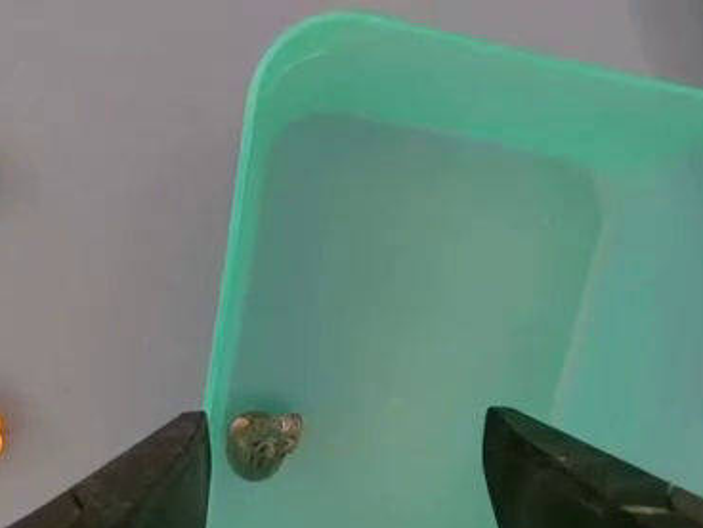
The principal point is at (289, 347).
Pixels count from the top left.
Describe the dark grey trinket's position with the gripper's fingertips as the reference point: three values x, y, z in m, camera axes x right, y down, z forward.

(-0.018, 0.013, 0.086)

